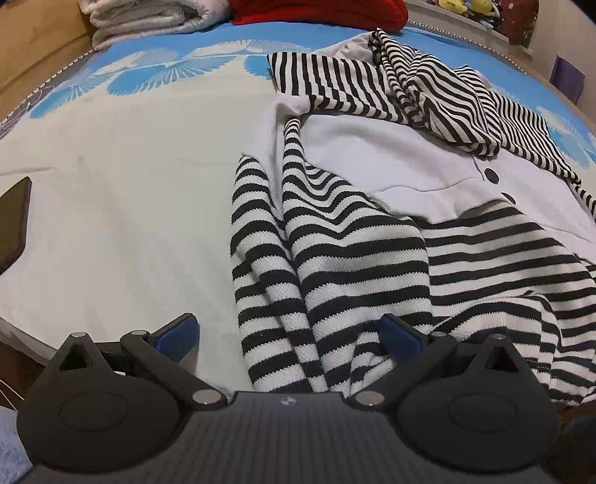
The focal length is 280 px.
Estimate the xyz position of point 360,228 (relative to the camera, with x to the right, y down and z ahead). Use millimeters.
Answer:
(42, -13, 163)

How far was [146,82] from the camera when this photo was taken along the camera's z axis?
0.397 m

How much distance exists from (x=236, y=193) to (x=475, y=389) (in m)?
0.173

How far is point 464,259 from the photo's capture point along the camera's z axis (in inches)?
7.37

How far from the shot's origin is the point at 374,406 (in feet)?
0.187

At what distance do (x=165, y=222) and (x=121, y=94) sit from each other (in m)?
0.368

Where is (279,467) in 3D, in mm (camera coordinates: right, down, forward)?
(-2, 40, 39)

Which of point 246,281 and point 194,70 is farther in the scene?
point 194,70

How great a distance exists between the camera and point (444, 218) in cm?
20.7

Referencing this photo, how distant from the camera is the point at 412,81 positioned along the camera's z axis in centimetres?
26.0

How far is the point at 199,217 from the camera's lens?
21.7 centimetres

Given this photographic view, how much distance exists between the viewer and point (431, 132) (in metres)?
0.270

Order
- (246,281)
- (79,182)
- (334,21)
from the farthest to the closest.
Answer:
(334,21) → (79,182) → (246,281)

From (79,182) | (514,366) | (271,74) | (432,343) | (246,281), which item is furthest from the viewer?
(271,74)

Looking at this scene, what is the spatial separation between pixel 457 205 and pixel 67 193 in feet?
1.343

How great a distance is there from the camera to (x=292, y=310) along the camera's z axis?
14.3 cm

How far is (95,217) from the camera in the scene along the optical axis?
0.729ft

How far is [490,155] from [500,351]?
30.4 cm

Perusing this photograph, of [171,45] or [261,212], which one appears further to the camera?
[171,45]

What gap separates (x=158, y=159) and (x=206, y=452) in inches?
11.30

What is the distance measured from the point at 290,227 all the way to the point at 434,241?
11.5cm

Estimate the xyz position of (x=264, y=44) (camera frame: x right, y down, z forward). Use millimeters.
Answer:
(-58, -468, 506)

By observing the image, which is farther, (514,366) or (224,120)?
(224,120)
